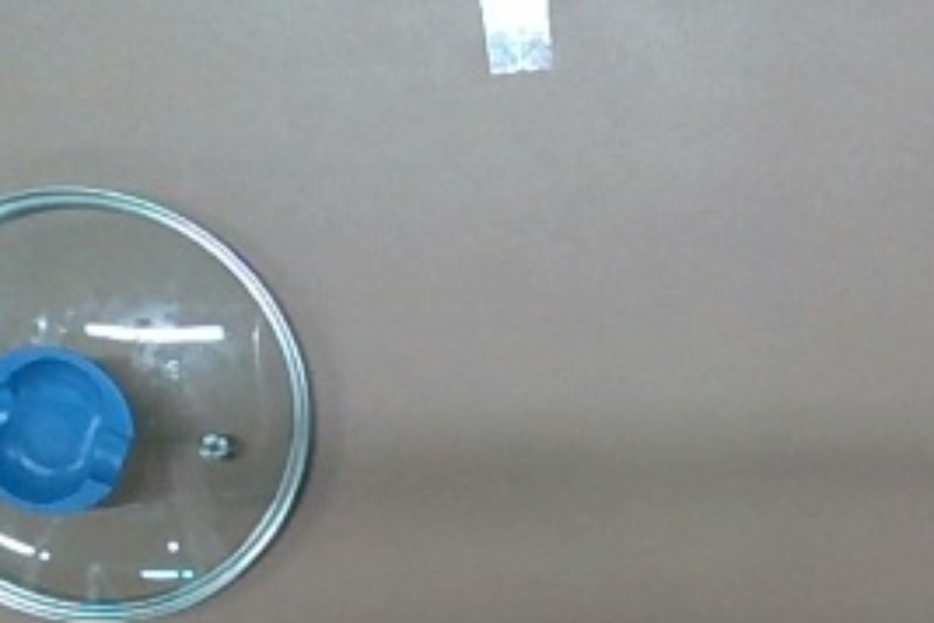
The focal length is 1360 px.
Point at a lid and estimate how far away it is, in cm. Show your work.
Position in the image: (85, 397)
Edges: (83, 190), (83, 621)
Size in the image = 621 - 190 = 431 px
Real size ≈ 17.4 cm
Depth = focal length · real size / size in the image = 1360 · 17.4 / 431 = 54.9 cm
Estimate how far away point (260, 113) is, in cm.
52.0
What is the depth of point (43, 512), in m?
0.51
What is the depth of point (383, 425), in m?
0.55
